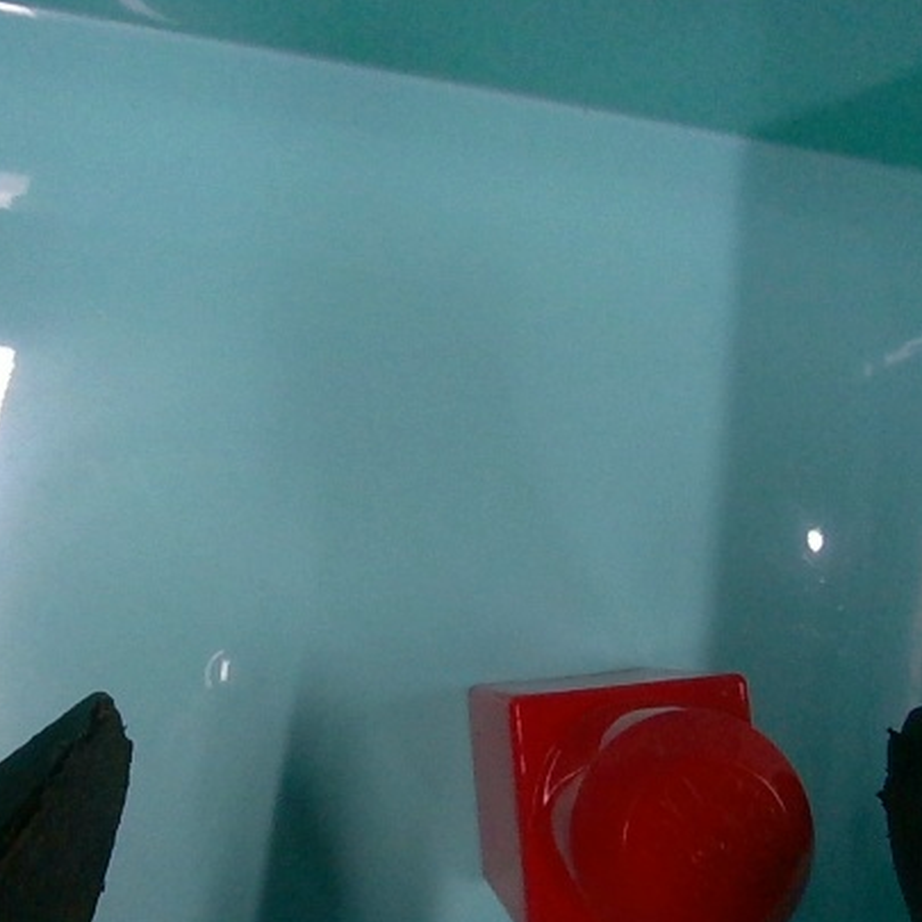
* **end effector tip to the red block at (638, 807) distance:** 17 millimetres
